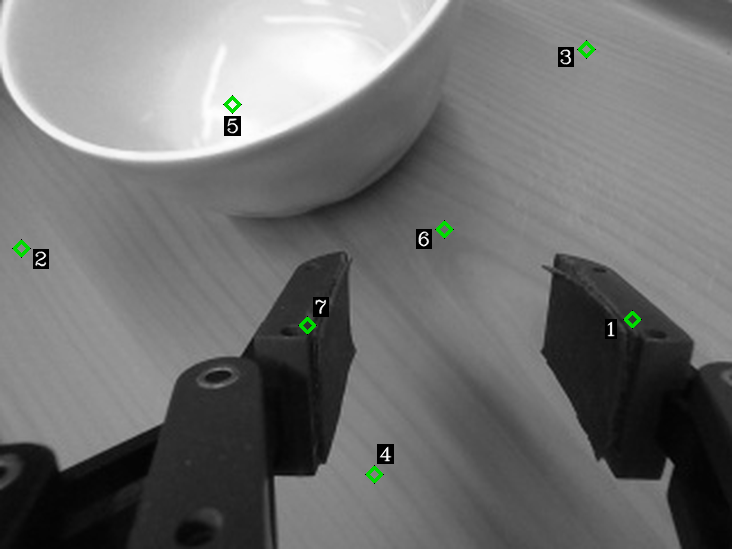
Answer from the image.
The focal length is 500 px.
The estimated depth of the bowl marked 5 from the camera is 7.2 inches.
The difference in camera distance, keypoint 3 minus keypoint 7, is 3.6 inches.
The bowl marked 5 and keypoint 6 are 3.6 inches apart.
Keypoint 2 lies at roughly 7.5 inches from the camera.
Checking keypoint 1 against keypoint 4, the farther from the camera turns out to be keypoint 4.
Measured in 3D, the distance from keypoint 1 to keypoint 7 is 2.0 inches.
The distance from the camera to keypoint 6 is 6.1 inches.
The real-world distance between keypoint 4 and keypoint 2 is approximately 6.0 inches.
